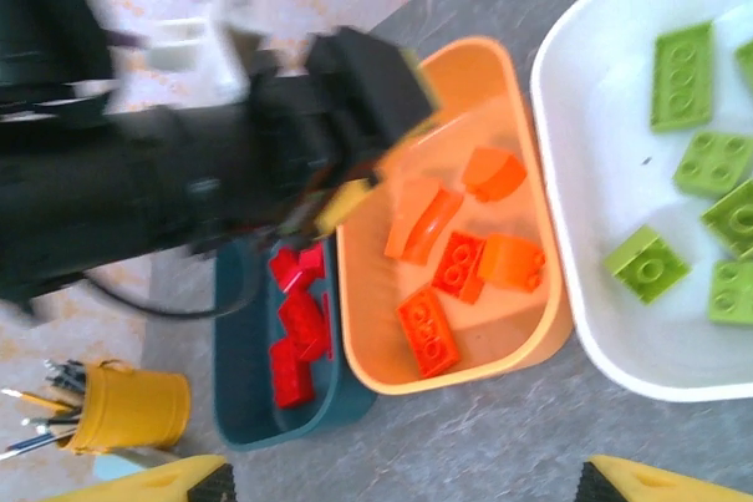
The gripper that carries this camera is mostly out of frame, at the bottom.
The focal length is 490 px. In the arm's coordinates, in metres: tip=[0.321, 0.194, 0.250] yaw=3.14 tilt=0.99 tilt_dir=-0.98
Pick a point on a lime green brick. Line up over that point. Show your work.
Lime green brick: at (748, 289)
Where the gripper would land: (684, 460)
Error right in the picture ≈ 0.048 m
Error up in the picture ≈ 0.083 m
Picture right, in the arm's axes = (cos(yaw), sin(yaw)) = (cos(3.14), sin(3.14)) = (-1.000, 0.002)
Picture up, in the arm's axes = (-sin(yaw), cos(yaw)) = (-0.002, -1.000)
Move = error right · picture right + error up · picture up = 0.048 · (-1.000, 0.002) + 0.083 · (-0.002, -1.000) = (-0.048, -0.083) m
Target = tip + move = (0.321, 0.194) + (-0.048, -0.083) = (0.273, 0.111) m
Distance to move = √((-0.048)² + (-0.083)²) = 0.096 m
Lined up before the move (within 0.02 m)? 0.096 ≥ 0.02, so no
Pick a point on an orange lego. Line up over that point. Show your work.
Orange lego: at (421, 314)
Where the gripper would land: (684, 460)
Error right in the picture ≈ -0.165 m
Error up in the picture ≈ 0.110 m
Picture right, in the arm's axes = (cos(yaw), sin(yaw)) = (cos(3.14), sin(3.14)) = (-1.000, 0.002)
Picture up, in the arm's axes = (-sin(yaw), cos(yaw)) = (-0.002, -1.000)
Move = error right · picture right + error up · picture up = -0.165 · (-1.000, 0.002) + 0.110 · (-0.002, -1.000) = (0.165, -0.110) m
Target = tip + move = (0.321, 0.194) + (0.165, -0.110) = (0.486, 0.084) m
Distance to move = √(0.165² + (-0.110)²) = 0.198 m
Lined up before the move (within 0.02 m)? 0.198 ≥ 0.02, so no
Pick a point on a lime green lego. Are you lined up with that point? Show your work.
Lime green lego: at (642, 262)
Where the gripper would land: (684, 460)
Error right in the picture ≈ 0.003 m
Error up in the picture ≈ 0.107 m
Picture right, in the arm's axes = (cos(yaw), sin(yaw)) = (cos(3.14), sin(3.14)) = (-1.000, 0.002)
Picture up, in the arm's axes = (-sin(yaw), cos(yaw)) = (-0.002, -1.000)
Move = error right · picture right + error up · picture up = 0.003 · (-1.000, 0.002) + 0.107 · (-0.002, -1.000) = (-0.003, -0.107) m
Target = tip + move = (0.321, 0.194) + (-0.003, -0.107) = (0.318, 0.087) m
Distance to move = √((-0.003)² + (-0.107)²) = 0.107 m
Lined up (within 0.02 m)? 0.107 ≥ 0.02, so no
